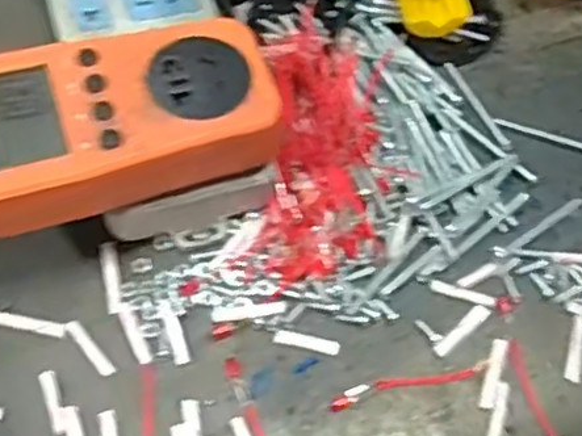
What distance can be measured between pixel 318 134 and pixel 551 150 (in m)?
0.119

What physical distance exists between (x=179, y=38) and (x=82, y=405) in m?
0.155

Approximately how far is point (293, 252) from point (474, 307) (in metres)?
0.084

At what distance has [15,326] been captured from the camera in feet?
1.151

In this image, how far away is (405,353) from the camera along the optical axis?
35.1 cm

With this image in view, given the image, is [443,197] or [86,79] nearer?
[86,79]

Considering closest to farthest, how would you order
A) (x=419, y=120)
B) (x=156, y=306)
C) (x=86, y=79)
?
(x=86, y=79)
(x=156, y=306)
(x=419, y=120)

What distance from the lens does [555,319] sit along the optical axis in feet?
1.183

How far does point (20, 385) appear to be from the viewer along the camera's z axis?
340 millimetres

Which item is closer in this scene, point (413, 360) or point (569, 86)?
point (413, 360)

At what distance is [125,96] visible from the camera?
320 millimetres

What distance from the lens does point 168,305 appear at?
1.163ft

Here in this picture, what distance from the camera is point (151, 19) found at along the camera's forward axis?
389 mm

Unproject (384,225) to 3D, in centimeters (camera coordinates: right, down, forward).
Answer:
(4.3, 0.3, 37.3)

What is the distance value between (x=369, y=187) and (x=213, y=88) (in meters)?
0.091

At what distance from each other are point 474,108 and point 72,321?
8.56 inches

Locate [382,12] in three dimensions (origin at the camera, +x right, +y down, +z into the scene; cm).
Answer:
(4.9, -10.9, 42.5)

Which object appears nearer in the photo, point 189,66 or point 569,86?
point 189,66

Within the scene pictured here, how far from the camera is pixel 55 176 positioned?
305mm

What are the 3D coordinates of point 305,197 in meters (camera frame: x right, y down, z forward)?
(0.007, -0.009, 0.366)

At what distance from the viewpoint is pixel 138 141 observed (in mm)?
312

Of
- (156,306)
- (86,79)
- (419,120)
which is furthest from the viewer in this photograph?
(419,120)

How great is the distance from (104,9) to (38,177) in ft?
0.393
